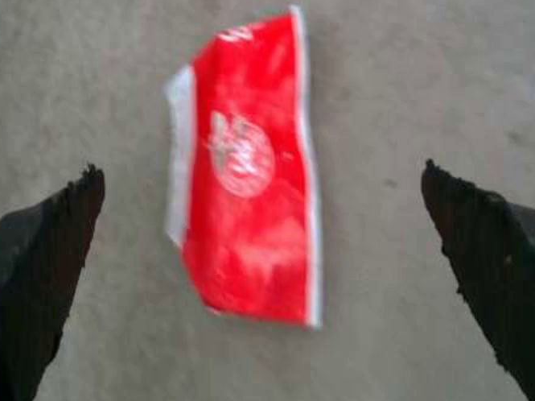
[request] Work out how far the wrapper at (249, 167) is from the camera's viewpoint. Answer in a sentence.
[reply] Looking through the camera, the wrapper at (249, 167) is about 25.1 cm away.
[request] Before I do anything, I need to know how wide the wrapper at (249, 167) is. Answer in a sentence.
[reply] The breadth of the wrapper at (249, 167) is about 9.4 cm.
